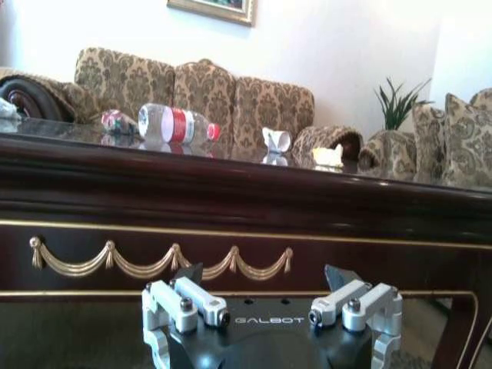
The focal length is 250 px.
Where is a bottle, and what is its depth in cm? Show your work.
Position in the image: (163, 124)
Edges: (138, 121), (219, 134)
Size in pixels = sqrt((219 - 138)**2 + (134 - 121)**2) = 82 px
True size ~ 21.7 cm
Distance from the camera = focal length * true size / size in pixels = 250 * 21.7 / 82 = 66.2 cm
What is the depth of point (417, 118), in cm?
151.4
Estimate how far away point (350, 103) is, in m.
2.803
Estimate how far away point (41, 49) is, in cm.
219.3
